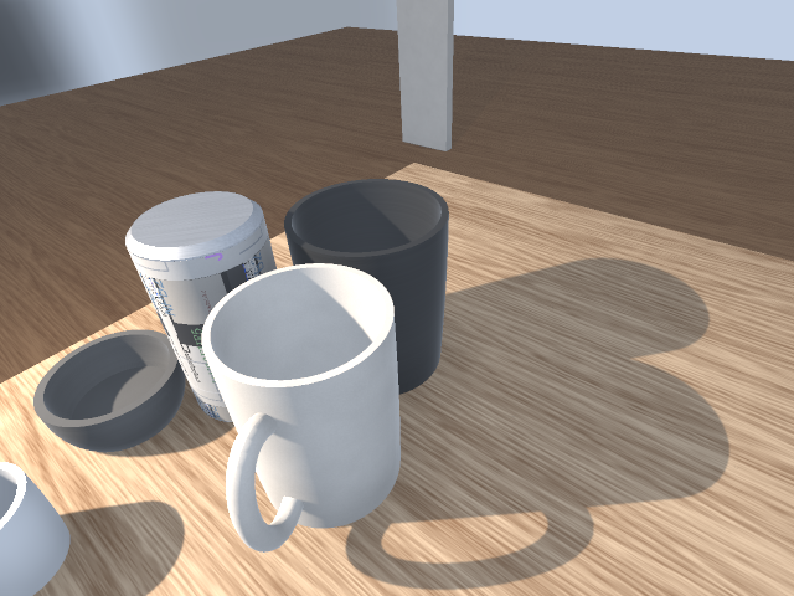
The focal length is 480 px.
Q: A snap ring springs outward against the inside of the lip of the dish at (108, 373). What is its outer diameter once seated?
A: about 0.07 m
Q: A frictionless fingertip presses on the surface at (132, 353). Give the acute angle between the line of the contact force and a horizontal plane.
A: about 9 deg
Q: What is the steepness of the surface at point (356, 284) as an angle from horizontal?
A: about 90 deg
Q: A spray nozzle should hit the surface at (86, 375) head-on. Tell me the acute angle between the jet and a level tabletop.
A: about 11 deg
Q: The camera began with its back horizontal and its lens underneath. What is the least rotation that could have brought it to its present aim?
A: about 53 deg
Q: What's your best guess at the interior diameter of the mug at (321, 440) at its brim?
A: about 0.07 m
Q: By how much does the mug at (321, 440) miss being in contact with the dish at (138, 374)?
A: about 0.06 m
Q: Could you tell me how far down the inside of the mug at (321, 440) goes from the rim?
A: about 0.10 m
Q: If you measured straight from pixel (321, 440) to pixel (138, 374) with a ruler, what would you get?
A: about 0.19 m
